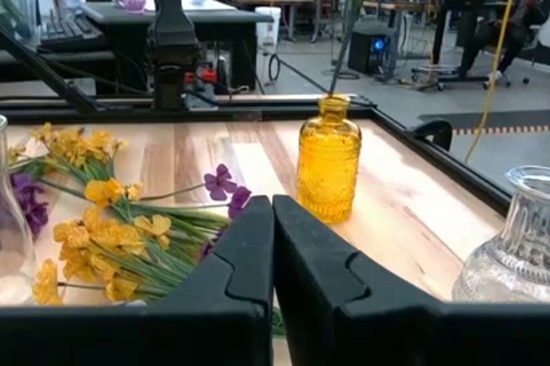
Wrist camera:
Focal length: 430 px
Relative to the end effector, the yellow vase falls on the right.
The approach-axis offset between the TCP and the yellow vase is 0.32 m.
